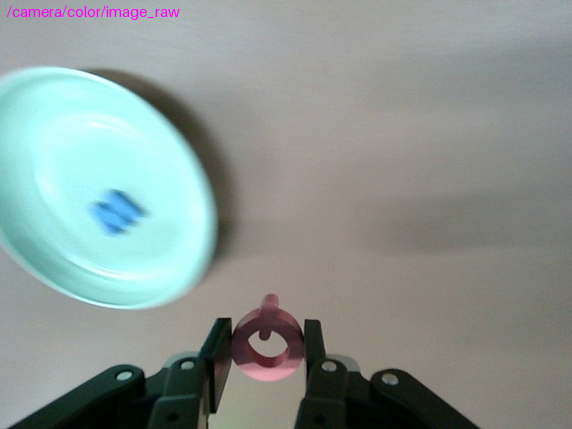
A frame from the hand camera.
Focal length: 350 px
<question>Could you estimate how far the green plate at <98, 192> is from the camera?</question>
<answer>28.6 centimeters.</answer>
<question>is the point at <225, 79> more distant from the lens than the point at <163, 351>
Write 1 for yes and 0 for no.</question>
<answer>0</answer>
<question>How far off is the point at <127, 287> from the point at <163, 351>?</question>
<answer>9.2 centimeters.</answer>
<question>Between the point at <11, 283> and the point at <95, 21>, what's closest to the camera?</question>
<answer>The point at <95, 21>.</answer>
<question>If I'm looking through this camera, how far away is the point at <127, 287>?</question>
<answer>31.4 centimeters.</answer>
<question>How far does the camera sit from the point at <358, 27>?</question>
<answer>21.6 centimeters.</answer>
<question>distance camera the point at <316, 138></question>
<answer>24.8 centimeters.</answer>
